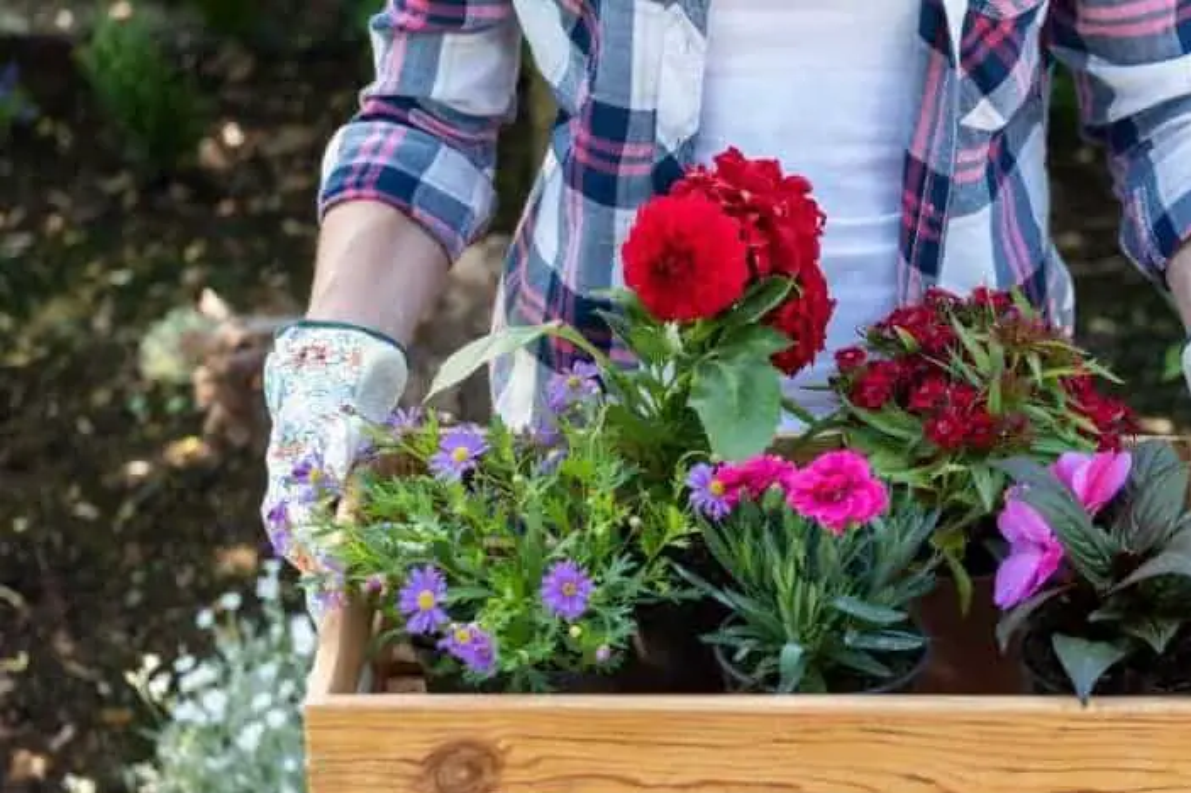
[INFO] the potted plant at (964, 426) distance from viewpoint: 4.7 feet
[INFO] the potted plant at (964, 426) width estimate: 0.5 feet
